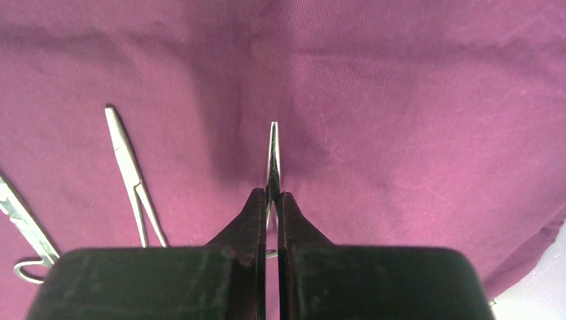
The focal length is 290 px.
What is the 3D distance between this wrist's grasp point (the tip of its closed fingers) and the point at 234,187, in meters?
0.022

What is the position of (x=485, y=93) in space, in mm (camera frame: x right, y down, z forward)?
(95, -32, 131)

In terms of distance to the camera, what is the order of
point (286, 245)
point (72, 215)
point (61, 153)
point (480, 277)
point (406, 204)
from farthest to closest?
point (480, 277), point (406, 204), point (72, 215), point (61, 153), point (286, 245)

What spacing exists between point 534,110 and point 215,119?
0.509ft

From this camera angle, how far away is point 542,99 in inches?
5.39

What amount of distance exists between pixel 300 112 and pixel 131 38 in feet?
0.228

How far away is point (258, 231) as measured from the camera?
9.1 cm

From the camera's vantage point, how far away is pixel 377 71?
0.385 feet

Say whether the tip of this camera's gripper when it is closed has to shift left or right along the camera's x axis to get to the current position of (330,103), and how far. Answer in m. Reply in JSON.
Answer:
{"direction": "right", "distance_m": 0.025}

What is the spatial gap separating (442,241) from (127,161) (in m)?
0.220

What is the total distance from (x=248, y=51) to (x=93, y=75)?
2.29 inches

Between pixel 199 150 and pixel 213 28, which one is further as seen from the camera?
pixel 199 150

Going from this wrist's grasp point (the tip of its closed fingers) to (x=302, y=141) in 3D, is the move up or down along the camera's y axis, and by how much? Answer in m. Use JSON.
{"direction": "up", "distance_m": 0.028}

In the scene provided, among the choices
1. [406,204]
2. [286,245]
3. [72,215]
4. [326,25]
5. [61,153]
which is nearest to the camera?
[286,245]

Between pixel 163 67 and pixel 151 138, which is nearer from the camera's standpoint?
pixel 163 67

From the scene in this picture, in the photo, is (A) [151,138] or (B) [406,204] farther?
(B) [406,204]

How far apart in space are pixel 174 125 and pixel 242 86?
0.035 metres

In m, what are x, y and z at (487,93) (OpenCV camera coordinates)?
(0.095, -0.032, 0.131)

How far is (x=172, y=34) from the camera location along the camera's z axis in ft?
0.326

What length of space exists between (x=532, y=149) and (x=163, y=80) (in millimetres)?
194

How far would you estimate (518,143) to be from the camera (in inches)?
6.13

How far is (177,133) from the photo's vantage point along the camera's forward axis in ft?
0.417

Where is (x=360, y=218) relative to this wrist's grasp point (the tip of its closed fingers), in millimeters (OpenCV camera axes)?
(55, 17, 35)

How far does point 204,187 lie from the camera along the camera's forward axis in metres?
0.151

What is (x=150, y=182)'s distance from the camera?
5.70 inches

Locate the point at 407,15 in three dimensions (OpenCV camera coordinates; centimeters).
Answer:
(4.7, -5.4, 10.4)

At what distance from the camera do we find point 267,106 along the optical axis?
12.3 centimetres
